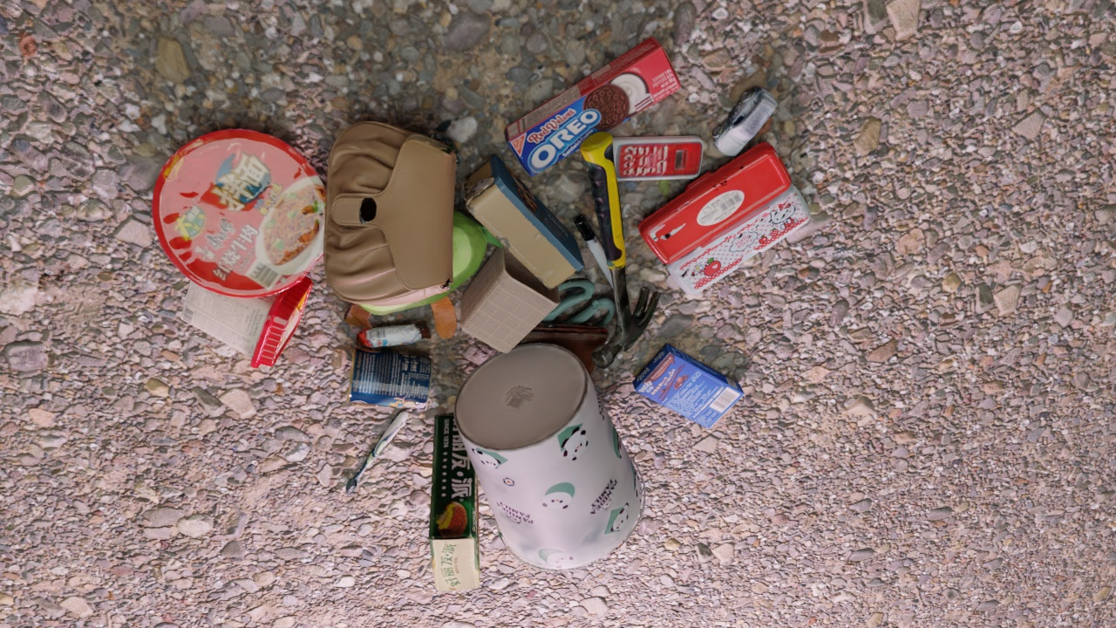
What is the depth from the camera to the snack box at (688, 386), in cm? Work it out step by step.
Edges: (646, 365), (727, 411)
Actual size across the view: about 14.2 cm
Size in the image = sqrt((727 - 646)^2 + (411 - 365)^2) = 93 px
Focal length: about 800 px
Distance = focal length * actual size / size in the image = 800 * 14.2 / 93 = 122.2 cm
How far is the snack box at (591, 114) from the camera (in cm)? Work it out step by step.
Edges: (515, 155), (669, 59)
Actual size across the view: about 21.3 cm
Size in the image = sqrt((669 - 515)^2 + (155 - 59)^2) = 181 px
Distance = focal length * actual size / size in the image = 800 * 21.3 / 181 = 94.1 cm
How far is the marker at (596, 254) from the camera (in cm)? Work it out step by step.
Edges: (576, 216), (613, 283)
Actual size across the view: about 10.2 cm
Size in the image = sqrt((613 - 576)^2 + (283 - 216)^2) = 77 px
Distance = focal length * actual size / size in the image = 800 * 10.2 / 77 = 106.0 cm
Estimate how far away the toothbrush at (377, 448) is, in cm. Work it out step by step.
Edges: (408, 410), (345, 490)
Actual size across the view: about 15.6 cm
Size in the image = sqrt((408 - 345)^2 + (490 - 410)^2) = 102 px
Distance = focal length * actual size / size in the image = 800 * 15.6 / 102 = 122.4 cm
